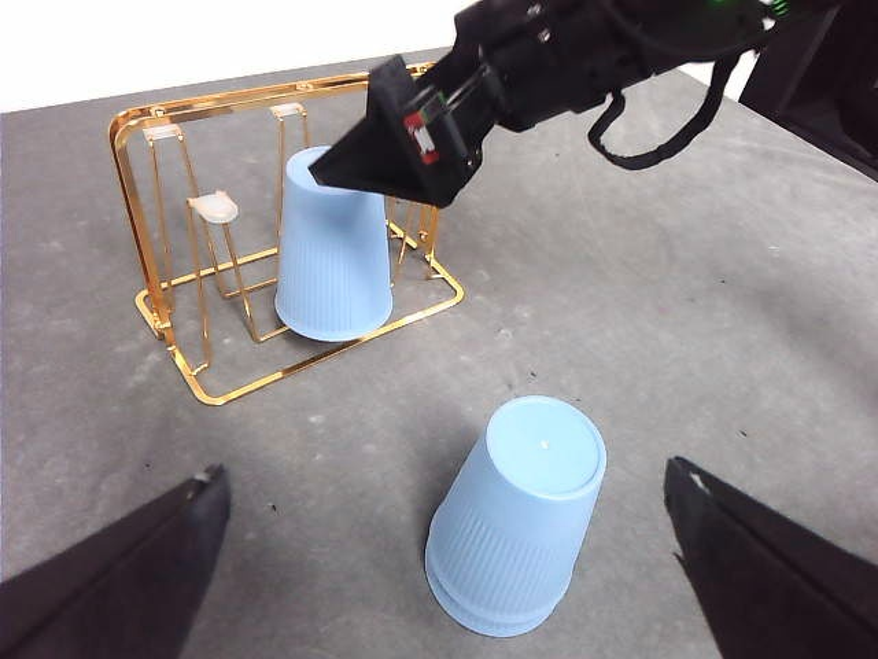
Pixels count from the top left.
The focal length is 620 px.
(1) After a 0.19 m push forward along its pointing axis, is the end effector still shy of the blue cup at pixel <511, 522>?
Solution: no
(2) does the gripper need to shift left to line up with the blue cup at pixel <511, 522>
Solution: no
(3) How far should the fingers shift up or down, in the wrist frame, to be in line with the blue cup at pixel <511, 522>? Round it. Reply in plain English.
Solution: Just 0.11 m down.
